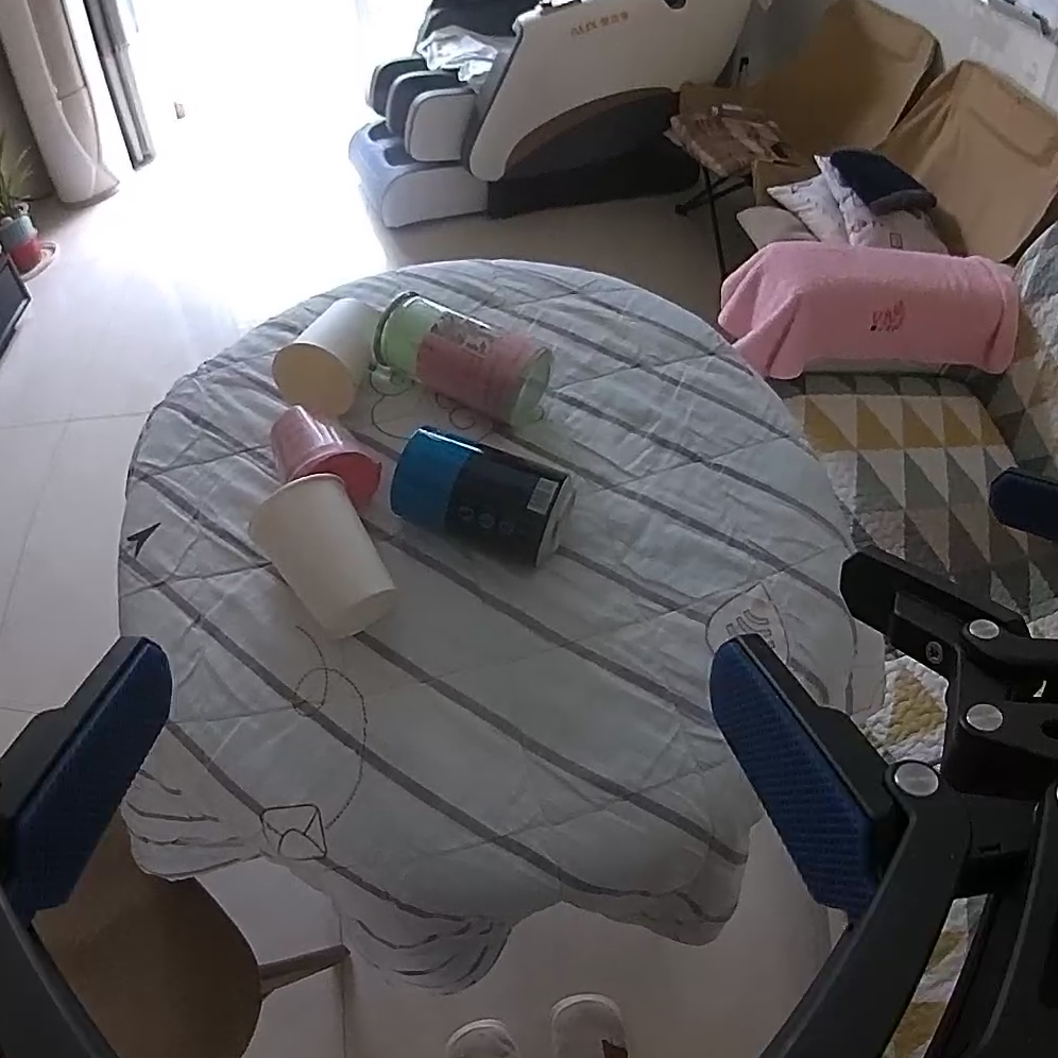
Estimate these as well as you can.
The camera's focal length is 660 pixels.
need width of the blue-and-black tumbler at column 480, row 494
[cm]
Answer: 6.4 cm
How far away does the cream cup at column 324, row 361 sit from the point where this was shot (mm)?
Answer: 484 mm
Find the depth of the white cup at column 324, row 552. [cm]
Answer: 38.4 cm
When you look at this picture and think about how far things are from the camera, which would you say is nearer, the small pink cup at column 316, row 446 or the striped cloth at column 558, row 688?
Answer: the striped cloth
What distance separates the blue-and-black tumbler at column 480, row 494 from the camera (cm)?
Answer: 40.8 cm
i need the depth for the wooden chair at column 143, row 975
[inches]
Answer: 16.5 in
